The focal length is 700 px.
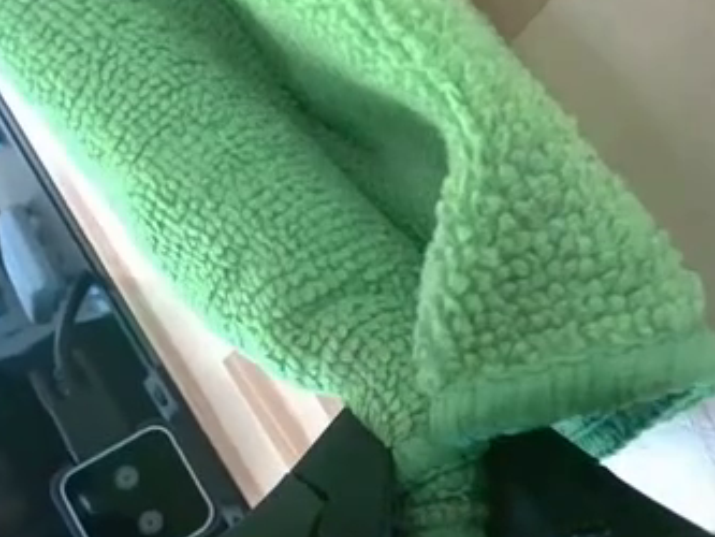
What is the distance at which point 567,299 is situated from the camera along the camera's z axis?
0.082 metres

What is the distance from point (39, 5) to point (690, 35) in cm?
8.6

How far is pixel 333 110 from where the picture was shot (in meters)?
0.104

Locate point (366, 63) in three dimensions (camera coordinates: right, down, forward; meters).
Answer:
(0.001, -0.027, 0.093)

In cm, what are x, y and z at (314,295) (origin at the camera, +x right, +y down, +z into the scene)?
(-0.6, 0.4, 9.1)

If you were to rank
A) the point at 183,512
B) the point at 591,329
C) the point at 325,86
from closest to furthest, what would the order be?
the point at 591,329, the point at 325,86, the point at 183,512

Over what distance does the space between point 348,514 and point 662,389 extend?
41 mm

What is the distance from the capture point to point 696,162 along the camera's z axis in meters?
0.077

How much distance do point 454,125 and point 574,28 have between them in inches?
0.68

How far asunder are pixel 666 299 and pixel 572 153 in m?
0.020

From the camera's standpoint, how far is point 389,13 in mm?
88

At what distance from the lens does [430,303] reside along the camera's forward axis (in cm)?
8.6

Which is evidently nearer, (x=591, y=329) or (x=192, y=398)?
(x=591, y=329)

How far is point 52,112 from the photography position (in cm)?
10.0

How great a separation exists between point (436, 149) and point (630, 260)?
2.9cm

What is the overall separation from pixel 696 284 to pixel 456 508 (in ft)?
0.125

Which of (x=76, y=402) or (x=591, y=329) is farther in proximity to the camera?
(x=76, y=402)

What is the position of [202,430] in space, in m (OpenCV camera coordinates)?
(-0.058, 0.061, 0.260)

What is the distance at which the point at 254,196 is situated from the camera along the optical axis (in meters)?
0.095

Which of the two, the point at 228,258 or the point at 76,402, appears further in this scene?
the point at 76,402

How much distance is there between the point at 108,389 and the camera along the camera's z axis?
0.862 ft

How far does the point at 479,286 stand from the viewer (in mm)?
83

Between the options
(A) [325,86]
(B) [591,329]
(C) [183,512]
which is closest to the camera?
(B) [591,329]
